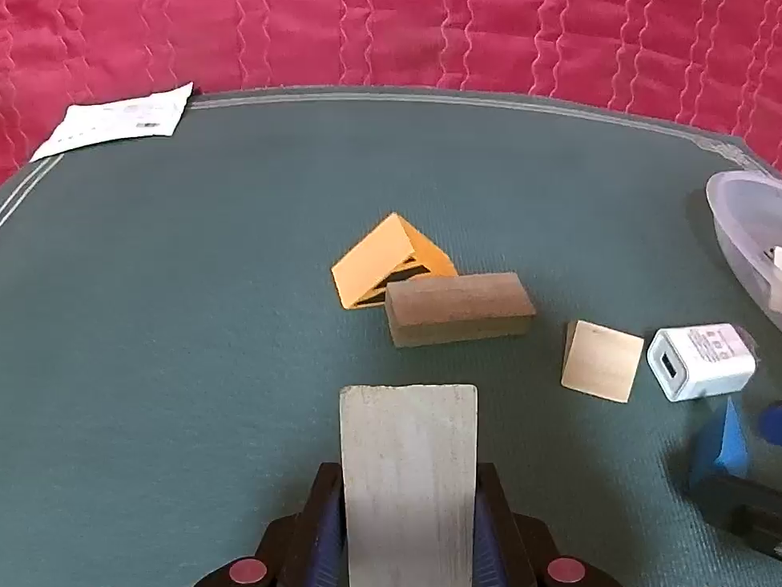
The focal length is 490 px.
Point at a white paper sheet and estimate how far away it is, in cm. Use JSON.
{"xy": [120, 125], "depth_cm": 34.9}
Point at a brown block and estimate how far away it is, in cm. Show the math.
Position in the image: (457, 305)
Endpoints: (386, 315), (530, 298)
Apparent size = √((530 - 386)² + (315 - 298)²) = 145 px
Real size ≈ 6.1 cm
Distance = focal length · real size / apparent size = 490 · 6.1 / 145 = 20.6 cm
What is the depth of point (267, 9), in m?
0.373
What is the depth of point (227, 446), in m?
0.163
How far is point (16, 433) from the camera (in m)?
0.153
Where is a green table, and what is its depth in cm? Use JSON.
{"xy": [88, 346], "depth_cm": 18.9}
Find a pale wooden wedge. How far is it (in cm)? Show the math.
Position in the image: (601, 358)
Endpoints: (589, 395), (608, 328)
Apparent size = √((608 - 589)² + (395 - 328)²) = 70 px
Real size ≈ 2.8 cm
Distance = focal length · real size / apparent size = 490 · 2.8 / 70 = 19.6 cm
